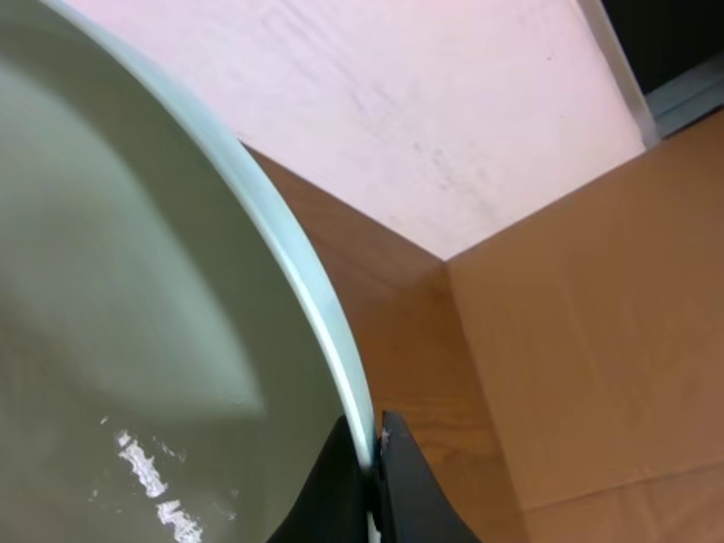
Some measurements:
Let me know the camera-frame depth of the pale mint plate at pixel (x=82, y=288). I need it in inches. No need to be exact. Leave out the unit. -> 5
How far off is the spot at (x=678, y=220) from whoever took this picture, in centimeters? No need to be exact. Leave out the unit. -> 62
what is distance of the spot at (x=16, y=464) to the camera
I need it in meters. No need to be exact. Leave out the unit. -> 0.14
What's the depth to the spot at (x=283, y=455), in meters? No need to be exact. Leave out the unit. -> 0.12
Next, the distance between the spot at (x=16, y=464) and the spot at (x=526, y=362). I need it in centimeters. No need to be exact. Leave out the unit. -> 66
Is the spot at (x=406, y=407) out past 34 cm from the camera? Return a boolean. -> True
